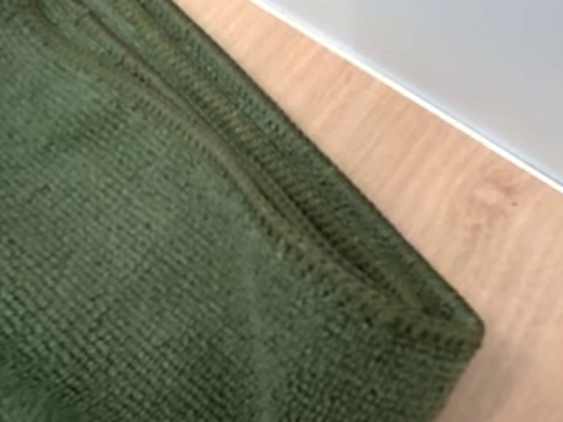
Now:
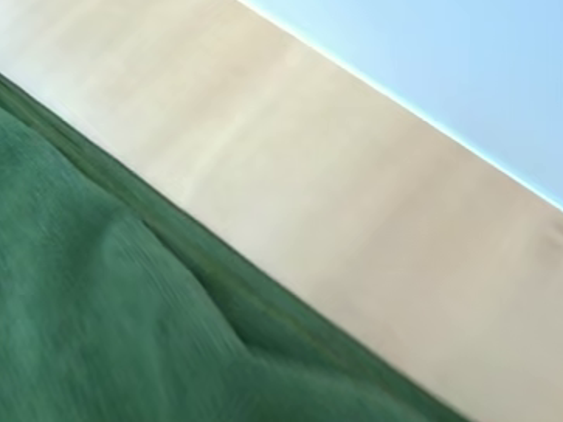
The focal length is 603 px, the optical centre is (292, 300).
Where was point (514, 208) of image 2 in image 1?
[375, 119]
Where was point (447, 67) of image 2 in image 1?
out of view
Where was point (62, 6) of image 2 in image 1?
out of view
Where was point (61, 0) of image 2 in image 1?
out of view
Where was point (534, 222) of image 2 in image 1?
[404, 138]
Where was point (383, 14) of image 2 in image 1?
out of view
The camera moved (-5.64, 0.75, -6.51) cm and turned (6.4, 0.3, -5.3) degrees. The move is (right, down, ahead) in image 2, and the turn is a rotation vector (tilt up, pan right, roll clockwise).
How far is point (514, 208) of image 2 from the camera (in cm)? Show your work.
In image 1: (375, 119)
Lens distortion: small
Without the rotation = (375, 119) rotated by (-6.4, -0.3, 5.3) degrees = (383, 198)
Parallax in x = 383 - 514 = -131 px
Pixels from centre = 383 - 292 = 91 px
Depth = (focal length * move right - pixels from centre * move ahead) / parallax = (603 * (-5.64) - 91 * (-6.51)) / (-131) = (-3400.92 - (-592.41)) / (-131) = -2808.51 / (-131) = 21.4 cm
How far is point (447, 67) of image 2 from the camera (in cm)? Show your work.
In image 1: out of view, so can't triangulate
Depth: about 21.7 cm
